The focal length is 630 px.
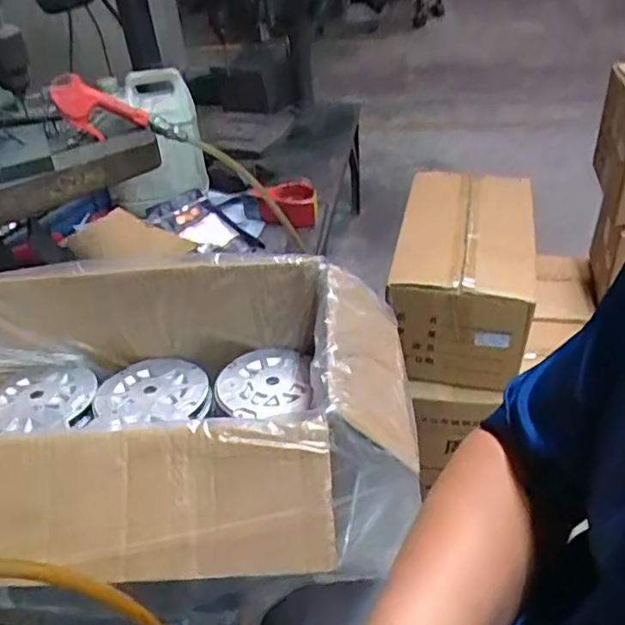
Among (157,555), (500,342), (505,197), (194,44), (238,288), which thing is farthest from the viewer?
(194,44)

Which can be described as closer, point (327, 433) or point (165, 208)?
point (327, 433)

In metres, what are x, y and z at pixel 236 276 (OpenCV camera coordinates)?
(-0.088, -0.041, 0.726)

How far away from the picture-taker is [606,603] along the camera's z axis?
0.268m

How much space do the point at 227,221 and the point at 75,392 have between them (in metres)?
0.490

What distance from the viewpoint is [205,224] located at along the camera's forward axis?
3.650 feet

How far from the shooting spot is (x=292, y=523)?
52.9 centimetres

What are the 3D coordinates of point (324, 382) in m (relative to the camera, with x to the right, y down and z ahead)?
(0.012, 0.065, 0.580)

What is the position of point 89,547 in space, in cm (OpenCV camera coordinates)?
(-18.8, 19.9, 53.1)

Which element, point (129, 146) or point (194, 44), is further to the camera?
point (194, 44)

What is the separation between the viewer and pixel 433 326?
109.3 cm

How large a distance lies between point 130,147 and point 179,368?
28.4cm

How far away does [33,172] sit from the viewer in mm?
739

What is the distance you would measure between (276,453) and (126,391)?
0.990 ft

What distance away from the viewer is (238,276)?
72.7 centimetres

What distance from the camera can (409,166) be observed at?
2.403m

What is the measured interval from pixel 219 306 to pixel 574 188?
1611mm

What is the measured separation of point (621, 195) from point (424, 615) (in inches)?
37.59

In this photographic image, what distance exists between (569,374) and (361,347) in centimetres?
30.3

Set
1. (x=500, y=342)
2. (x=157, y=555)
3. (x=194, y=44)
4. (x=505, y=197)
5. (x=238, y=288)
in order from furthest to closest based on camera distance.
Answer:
(x=194, y=44) → (x=505, y=197) → (x=500, y=342) → (x=238, y=288) → (x=157, y=555)

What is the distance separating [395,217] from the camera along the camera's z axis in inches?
94.89

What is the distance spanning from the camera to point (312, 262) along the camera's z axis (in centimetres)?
72.8

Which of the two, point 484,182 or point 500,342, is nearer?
point 500,342
